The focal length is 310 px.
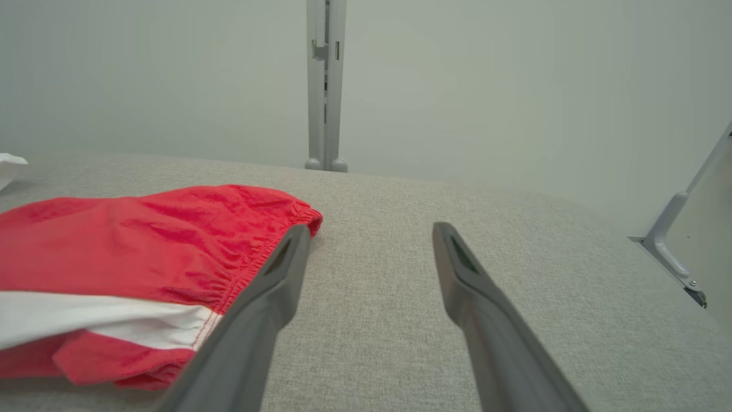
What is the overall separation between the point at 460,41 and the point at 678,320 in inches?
23.03

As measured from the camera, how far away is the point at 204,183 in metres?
0.361

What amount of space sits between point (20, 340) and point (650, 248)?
1.257 m

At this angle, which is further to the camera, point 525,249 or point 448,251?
point 525,249

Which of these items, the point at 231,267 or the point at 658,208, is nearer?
the point at 231,267

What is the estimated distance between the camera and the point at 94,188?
1.071ft

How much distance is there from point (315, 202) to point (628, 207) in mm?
935

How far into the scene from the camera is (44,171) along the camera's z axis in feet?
1.159

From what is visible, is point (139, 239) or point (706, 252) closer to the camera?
point (139, 239)

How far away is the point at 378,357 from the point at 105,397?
15.7cm

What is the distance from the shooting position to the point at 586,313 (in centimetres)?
25.6

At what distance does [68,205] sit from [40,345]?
0.541ft

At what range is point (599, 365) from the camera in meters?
0.216

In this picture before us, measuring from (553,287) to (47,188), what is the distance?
0.524 m

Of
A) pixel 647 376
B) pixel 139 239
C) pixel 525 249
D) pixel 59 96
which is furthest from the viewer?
pixel 59 96

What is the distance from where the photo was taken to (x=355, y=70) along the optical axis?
0.672 meters

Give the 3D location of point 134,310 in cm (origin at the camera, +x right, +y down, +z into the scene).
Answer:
(-11.2, 5.0, 14.5)

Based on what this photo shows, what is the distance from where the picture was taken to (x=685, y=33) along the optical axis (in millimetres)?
633

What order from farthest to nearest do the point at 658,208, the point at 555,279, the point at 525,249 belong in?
the point at 658,208 → the point at 525,249 → the point at 555,279

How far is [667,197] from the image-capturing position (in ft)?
2.764

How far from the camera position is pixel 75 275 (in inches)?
6.24

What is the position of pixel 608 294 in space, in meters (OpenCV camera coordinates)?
(0.219, 0.080, 0.280)

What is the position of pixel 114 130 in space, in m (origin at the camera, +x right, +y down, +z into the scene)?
(-0.606, -0.183, 0.724)
